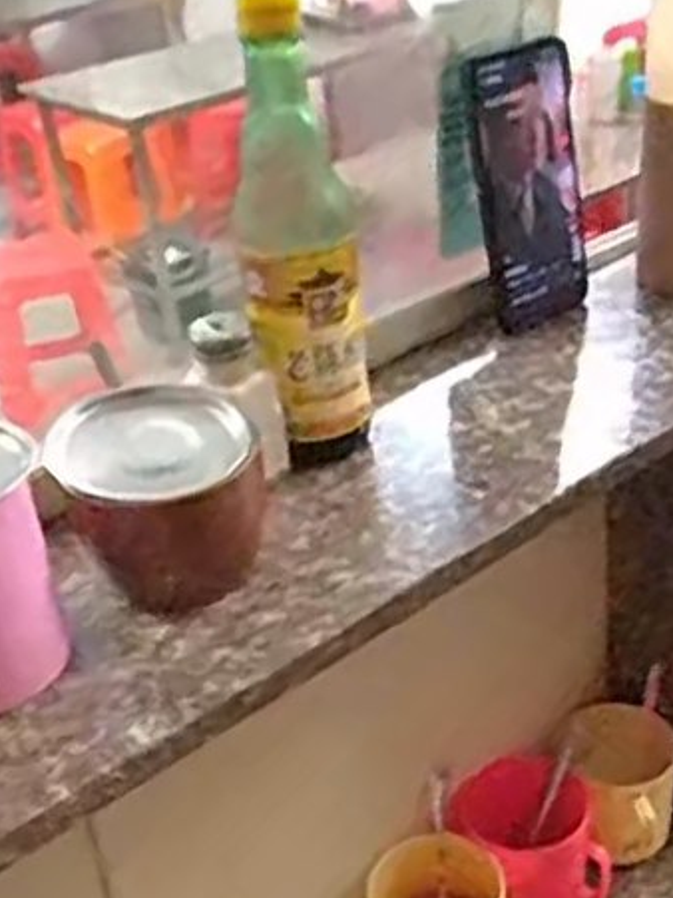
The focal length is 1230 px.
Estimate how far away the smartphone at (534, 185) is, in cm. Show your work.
Edges: (513, 46), (538, 327)
Actual span across the view ≈ 17.5 cm
Apparent span = √((538 - 513)² + (327 - 46)²) = 282 px
Depth = focal length · actual span / apparent span = 1230 · 17.5 / 282 = 76.3 cm
